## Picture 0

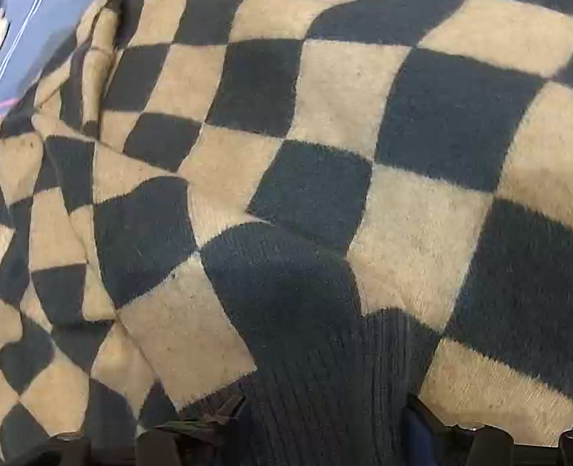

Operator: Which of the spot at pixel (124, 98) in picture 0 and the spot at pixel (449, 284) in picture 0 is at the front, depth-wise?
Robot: spot at pixel (449, 284) in picture 0
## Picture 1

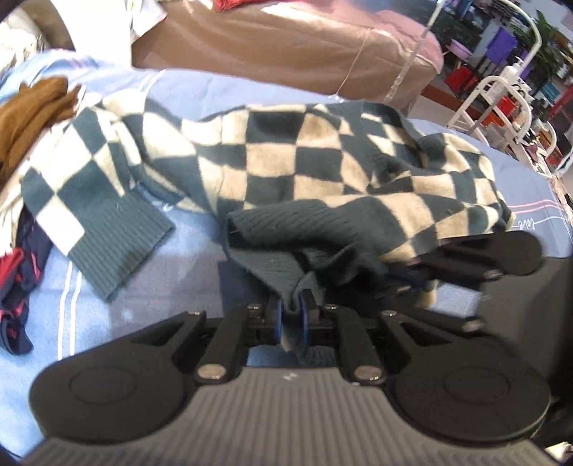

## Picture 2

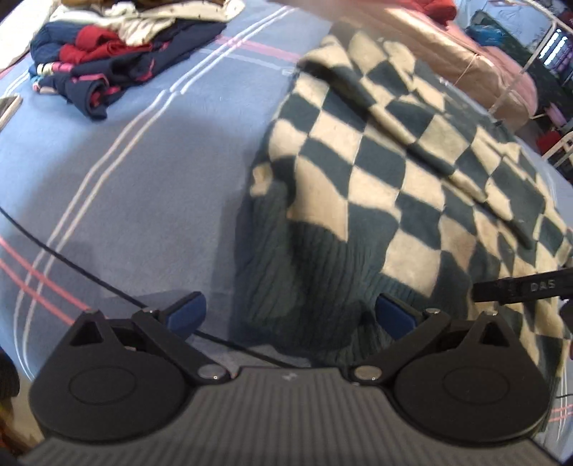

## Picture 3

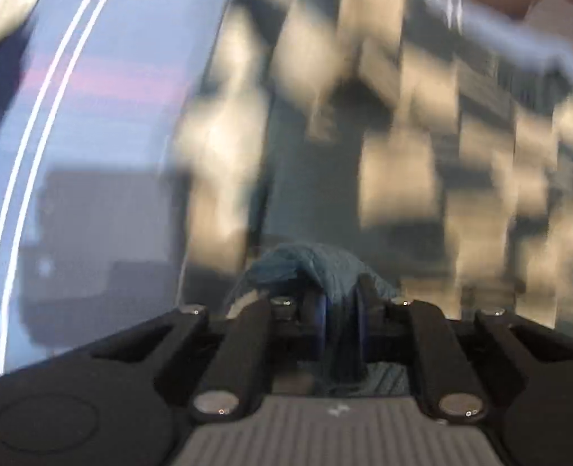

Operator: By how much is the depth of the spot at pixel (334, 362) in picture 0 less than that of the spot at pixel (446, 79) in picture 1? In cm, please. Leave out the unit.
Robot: 194.2
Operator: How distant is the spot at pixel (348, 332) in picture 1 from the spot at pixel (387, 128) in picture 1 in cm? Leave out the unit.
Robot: 34.1
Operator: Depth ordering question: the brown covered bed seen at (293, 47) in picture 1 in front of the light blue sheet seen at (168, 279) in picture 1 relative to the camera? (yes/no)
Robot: no
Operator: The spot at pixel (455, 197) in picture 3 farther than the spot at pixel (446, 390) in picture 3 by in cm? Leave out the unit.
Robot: 19.8
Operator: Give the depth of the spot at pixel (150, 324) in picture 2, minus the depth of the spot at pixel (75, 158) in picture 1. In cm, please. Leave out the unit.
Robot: -10.1
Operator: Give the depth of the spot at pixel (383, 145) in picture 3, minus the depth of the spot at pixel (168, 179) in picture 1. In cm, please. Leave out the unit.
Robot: 4.2
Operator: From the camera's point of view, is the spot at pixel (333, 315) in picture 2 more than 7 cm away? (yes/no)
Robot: yes
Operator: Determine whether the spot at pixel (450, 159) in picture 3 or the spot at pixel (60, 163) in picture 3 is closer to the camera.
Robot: spot at pixel (60, 163) in picture 3
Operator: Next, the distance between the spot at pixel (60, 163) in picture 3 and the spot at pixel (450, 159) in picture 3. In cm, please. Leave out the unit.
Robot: 26.4
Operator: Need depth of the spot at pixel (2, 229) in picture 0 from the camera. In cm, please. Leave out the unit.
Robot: 31.3
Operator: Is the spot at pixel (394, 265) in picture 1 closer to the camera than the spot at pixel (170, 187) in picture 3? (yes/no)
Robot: yes
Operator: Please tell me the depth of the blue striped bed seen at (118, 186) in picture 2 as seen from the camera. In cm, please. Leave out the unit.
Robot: 18.7
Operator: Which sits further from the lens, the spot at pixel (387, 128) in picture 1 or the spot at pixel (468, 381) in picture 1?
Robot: spot at pixel (387, 128) in picture 1
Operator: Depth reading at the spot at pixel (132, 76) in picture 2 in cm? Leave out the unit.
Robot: 22.3
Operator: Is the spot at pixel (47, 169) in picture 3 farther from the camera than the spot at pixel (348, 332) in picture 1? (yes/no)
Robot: yes
